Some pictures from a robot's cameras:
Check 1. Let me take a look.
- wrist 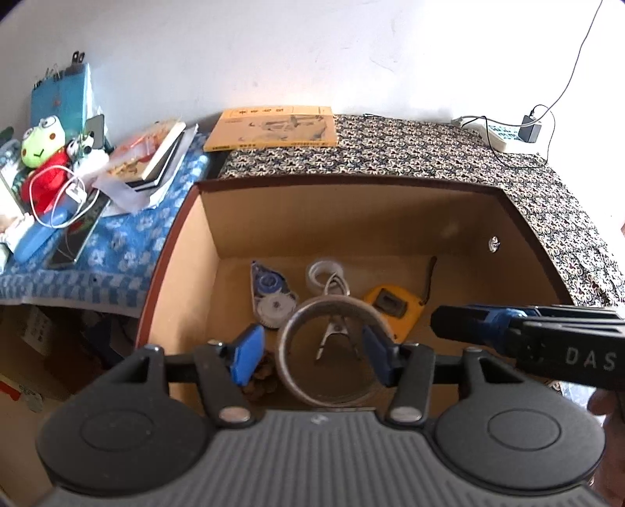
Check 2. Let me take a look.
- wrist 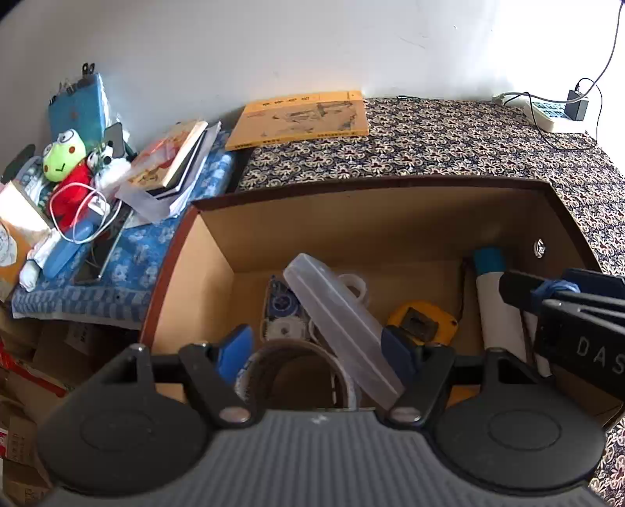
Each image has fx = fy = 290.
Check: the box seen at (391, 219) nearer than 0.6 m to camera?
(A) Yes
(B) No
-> (A)
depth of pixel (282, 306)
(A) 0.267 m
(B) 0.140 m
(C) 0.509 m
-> (A)
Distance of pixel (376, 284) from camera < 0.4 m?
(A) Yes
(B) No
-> (A)
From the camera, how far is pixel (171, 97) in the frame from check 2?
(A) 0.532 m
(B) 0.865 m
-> (A)
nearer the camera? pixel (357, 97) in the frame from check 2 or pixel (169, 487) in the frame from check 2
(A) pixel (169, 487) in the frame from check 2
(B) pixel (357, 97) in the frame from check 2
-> (A)
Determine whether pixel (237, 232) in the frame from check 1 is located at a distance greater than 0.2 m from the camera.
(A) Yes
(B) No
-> (A)
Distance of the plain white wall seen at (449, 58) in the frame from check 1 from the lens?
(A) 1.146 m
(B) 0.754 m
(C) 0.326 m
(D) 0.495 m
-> (D)
